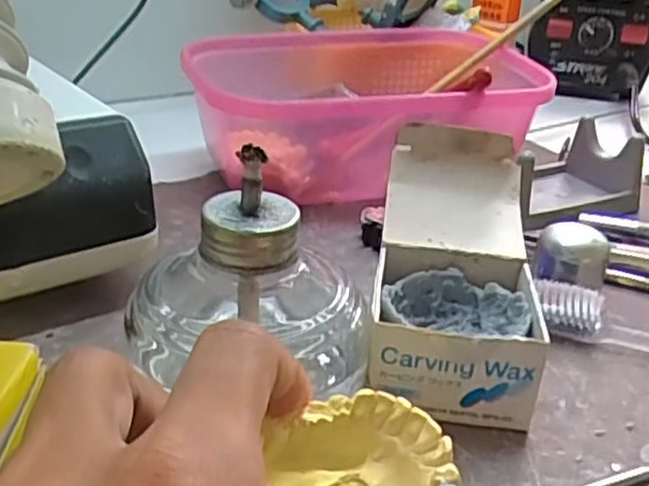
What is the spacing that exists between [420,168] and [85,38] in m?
0.438

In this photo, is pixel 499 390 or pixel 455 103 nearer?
pixel 499 390

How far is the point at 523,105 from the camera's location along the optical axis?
0.377m

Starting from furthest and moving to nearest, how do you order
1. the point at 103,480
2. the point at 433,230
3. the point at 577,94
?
the point at 577,94
the point at 433,230
the point at 103,480

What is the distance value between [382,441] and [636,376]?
127mm

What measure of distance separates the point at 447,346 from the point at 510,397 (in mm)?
28

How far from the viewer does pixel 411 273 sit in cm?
26.4

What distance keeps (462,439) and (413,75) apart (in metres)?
0.301

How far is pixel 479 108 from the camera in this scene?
0.366m

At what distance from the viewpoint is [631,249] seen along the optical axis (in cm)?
34.3

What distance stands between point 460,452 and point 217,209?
0.105 m

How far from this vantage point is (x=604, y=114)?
59.5 centimetres

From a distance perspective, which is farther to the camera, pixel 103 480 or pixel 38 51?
pixel 38 51

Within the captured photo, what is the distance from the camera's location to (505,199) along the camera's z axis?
11.27 inches

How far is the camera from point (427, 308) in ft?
0.878

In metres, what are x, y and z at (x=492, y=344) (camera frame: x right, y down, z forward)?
(0.051, 0.030, 0.217)

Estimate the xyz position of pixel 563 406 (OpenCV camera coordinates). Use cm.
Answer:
(8.2, 5.6, 24.6)

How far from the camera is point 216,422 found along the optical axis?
120mm

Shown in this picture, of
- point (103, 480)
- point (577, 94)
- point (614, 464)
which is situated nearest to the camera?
point (103, 480)

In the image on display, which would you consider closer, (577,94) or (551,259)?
(551,259)

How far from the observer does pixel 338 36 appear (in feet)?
1.433

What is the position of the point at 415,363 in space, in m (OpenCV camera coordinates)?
(0.028, 0.037, 0.223)

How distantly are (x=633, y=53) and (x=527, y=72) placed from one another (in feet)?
0.749
